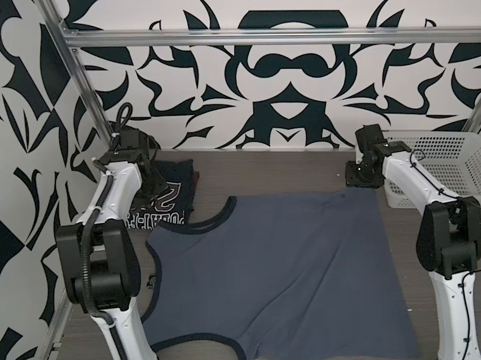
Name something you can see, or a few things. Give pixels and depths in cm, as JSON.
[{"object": "blue-grey tank top", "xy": [321, 277], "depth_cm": 92.9}, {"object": "aluminium frame crossbar", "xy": [235, 36], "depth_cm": 97.3}]
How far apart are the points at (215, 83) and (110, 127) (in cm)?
39.7
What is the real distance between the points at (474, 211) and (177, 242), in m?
0.72
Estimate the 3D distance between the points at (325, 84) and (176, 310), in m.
0.75
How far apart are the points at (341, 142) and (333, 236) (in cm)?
39.3
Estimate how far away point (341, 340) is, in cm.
82.6
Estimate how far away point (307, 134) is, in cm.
123.5
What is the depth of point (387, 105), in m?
1.15
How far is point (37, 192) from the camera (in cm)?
87.4
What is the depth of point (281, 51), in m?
1.01
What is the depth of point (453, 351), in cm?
65.2
